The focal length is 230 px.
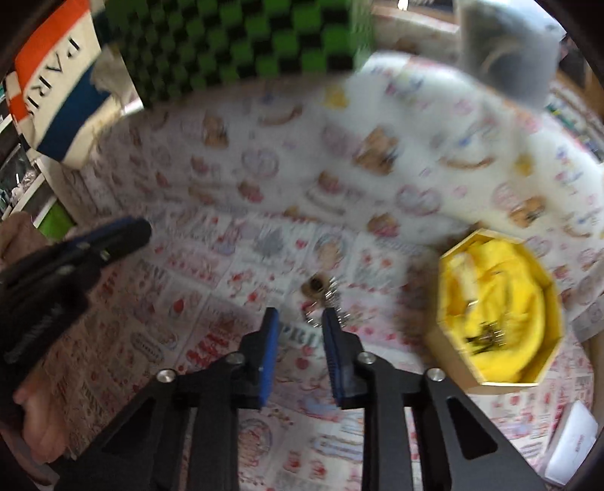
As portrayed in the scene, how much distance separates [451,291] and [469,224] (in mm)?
65

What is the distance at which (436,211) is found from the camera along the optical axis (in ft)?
0.51

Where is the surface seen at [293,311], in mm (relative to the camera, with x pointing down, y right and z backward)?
(43, -5, -171)

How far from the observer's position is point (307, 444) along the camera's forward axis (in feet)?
0.36

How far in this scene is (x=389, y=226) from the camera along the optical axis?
0.618ft

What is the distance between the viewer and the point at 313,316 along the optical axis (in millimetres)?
167

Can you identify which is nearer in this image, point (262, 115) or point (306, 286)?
point (262, 115)

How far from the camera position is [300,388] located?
0.14m

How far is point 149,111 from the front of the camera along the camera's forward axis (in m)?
0.16

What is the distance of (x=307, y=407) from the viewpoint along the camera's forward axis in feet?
0.42

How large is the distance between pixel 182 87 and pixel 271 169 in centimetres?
10.3

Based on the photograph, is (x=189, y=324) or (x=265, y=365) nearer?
(x=265, y=365)

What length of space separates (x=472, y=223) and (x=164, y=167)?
318mm

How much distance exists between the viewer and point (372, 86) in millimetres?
102

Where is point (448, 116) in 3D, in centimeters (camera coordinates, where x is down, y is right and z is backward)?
(-8.0, 8.7, -9.7)

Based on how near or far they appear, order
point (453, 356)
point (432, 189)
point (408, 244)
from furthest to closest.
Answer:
point (408, 244)
point (432, 189)
point (453, 356)

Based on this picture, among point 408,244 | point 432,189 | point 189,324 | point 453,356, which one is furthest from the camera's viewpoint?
point 408,244

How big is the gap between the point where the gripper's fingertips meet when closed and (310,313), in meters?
0.04

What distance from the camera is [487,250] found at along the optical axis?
132mm

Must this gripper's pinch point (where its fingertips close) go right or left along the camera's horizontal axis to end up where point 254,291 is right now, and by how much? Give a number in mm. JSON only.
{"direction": "left", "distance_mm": 39}

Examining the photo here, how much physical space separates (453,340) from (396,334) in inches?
1.90

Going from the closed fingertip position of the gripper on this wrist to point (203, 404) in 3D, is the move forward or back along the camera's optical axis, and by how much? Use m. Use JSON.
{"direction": "back", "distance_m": 0.075}

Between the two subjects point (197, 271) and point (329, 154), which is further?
point (197, 271)

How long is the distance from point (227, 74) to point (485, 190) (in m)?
0.19

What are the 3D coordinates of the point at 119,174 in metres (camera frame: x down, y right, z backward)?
(-0.126, -0.284, -0.265)

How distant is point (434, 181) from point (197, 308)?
0.21m

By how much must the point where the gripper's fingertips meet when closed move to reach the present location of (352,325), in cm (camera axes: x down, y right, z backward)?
(1.4, 3.6, -2.9)
